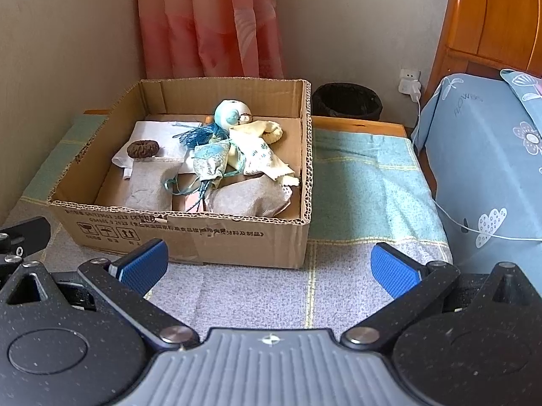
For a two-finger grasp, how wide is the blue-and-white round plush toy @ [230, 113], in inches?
About 1.9 in.
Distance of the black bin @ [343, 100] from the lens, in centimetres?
About 119.1 cm.
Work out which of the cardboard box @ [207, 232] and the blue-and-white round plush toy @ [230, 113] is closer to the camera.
The cardboard box.
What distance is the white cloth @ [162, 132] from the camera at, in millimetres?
About 414 mm.
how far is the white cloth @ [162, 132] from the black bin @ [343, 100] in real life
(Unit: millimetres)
About 917 mm.
